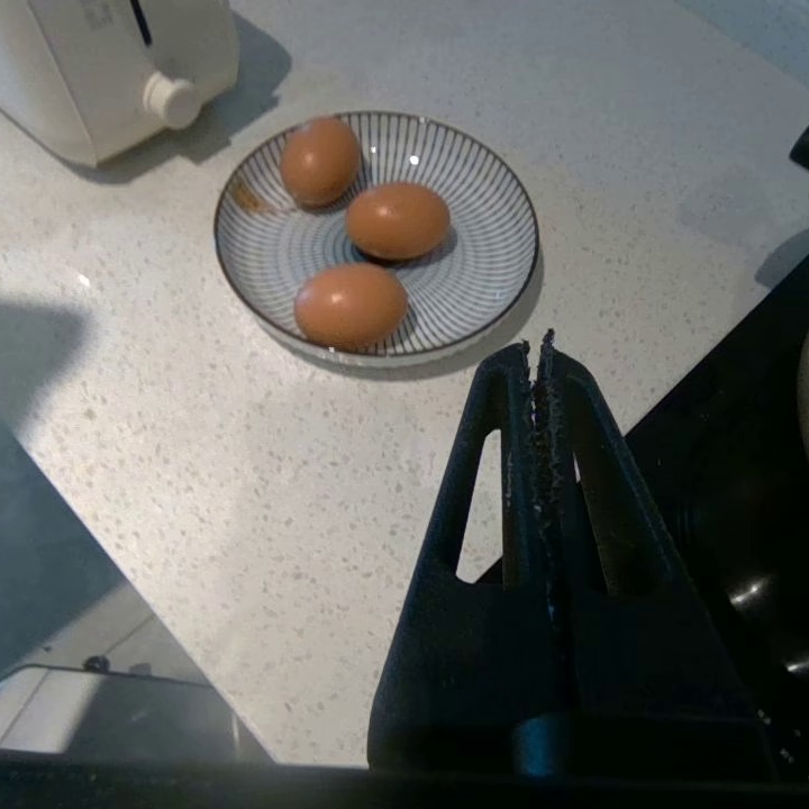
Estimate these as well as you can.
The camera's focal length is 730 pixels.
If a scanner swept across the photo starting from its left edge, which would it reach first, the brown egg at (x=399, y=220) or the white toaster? the white toaster
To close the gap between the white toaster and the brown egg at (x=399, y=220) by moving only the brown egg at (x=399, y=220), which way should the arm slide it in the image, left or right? left
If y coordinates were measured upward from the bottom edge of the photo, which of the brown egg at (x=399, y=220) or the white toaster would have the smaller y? the brown egg
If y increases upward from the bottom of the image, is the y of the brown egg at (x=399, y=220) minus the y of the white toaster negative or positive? negative
